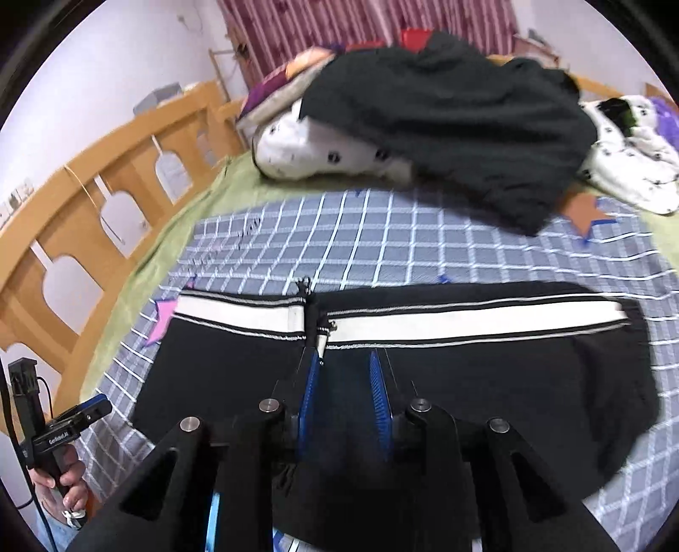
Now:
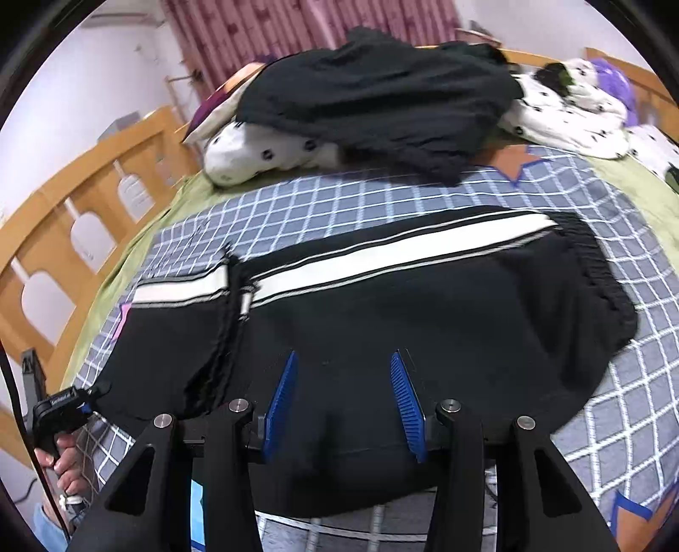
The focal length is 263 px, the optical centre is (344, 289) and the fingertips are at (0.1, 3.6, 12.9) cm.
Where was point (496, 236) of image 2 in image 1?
[574, 319]
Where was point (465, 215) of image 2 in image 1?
[551, 291]
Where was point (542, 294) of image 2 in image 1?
[600, 385]
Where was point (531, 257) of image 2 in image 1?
[598, 347]
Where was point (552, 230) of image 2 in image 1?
[622, 324]
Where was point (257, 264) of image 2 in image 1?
[336, 302]
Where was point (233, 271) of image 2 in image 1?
[310, 311]
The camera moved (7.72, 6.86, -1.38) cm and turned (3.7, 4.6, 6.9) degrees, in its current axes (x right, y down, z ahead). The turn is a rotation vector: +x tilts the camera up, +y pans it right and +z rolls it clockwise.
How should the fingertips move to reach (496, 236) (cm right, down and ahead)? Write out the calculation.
Match in image 1: (574, 319)
Lens distortion: too large to triangulate
Depth by eye ≈ 22.3 cm
Right of the camera ≈ 14.9 cm
Down from the camera ≈ -5.2 cm
Offset = (right, down, depth) - fingertips = (14.9, -5.2, 22.3) - (0.1, 3.6, 12.9) = (14.8, -8.8, 9.4) cm
If I closed now, would that point be between the fingertips? no
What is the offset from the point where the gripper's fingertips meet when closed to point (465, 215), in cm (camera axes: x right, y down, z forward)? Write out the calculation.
Match in image 1: (551, 291)
Lens distortion: large, but it has little effect on this depth
With the camera's turn undone = (551, 291) rotated by (-3.7, -4.6, -6.9) degrees = (519, 285)
Shift in y = 285 - 215 = 70 px
Pixels from centre = 285 - 289 = -4 px
Depth = (focal length × move down - pixels from centre × move ahead) / shift = (263 × 6.86 - (-4) × (-1.38)) / 70 = (1804.18 - 5.52) / 70 = 1798.66 / 70 = 25.7 cm
Right of the camera ≈ 13.3 cm
Down from the camera ≈ -8.0 cm
Offset = (right, down, depth) - fingertips = (13.3, -8.0, 25.7) - (0.1, 3.6, 12.9) = (13.2, -11.6, 12.8) cm
If I closed now, would that point be between the fingertips? no
